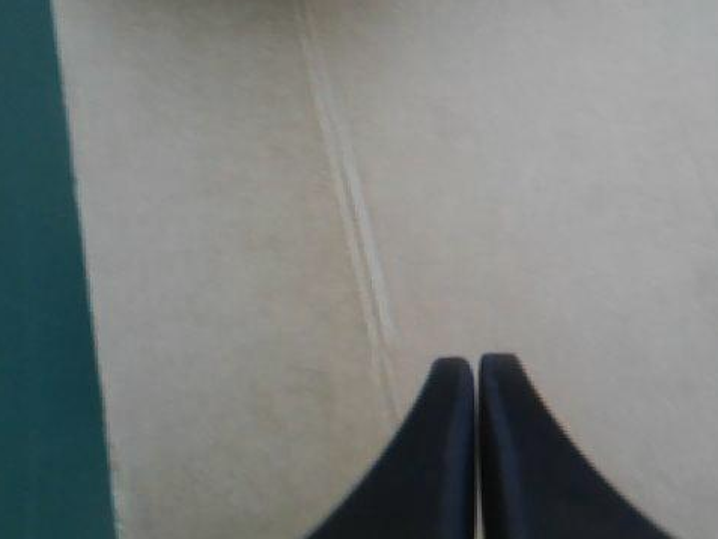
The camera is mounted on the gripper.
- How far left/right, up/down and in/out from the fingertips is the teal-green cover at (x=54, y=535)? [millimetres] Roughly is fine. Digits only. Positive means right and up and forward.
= -157, -142, 124
